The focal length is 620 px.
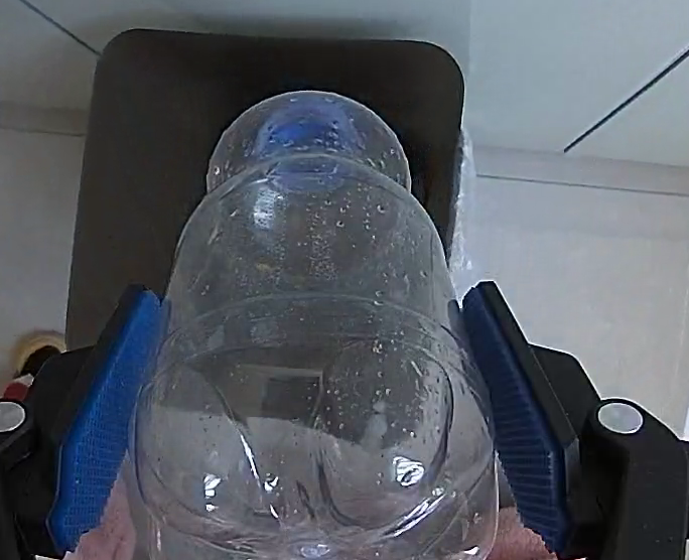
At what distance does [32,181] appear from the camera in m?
0.69

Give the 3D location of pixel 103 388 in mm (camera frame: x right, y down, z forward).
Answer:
(-34, 17, 85)

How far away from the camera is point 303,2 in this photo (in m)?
0.27

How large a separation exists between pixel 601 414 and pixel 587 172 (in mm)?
610

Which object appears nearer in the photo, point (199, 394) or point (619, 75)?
point (199, 394)

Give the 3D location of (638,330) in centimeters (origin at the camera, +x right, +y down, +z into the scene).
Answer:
(32.2, 6.9, 63.4)

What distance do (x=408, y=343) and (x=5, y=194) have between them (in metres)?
0.75

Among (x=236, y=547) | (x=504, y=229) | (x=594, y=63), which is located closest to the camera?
(x=236, y=547)

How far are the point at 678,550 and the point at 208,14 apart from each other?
0.32 meters

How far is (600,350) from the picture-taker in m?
0.64

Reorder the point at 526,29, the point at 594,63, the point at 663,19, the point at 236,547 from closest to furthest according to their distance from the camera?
the point at 236,547 → the point at 663,19 → the point at 526,29 → the point at 594,63

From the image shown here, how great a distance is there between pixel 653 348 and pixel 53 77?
66.8 centimetres

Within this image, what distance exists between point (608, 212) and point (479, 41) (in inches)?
15.63

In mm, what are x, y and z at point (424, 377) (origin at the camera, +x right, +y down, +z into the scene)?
(12, 15, 94)

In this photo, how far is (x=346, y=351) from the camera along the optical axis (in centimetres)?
9.4

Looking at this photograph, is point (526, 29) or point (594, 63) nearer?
point (526, 29)

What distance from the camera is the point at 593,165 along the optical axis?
62.9cm

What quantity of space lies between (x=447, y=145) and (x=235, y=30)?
142 millimetres

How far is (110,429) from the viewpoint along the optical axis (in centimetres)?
8.6

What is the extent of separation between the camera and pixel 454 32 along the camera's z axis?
29.4cm

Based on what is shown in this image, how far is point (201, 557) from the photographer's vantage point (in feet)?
0.29

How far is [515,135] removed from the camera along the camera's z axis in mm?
521

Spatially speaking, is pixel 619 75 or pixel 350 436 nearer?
pixel 350 436
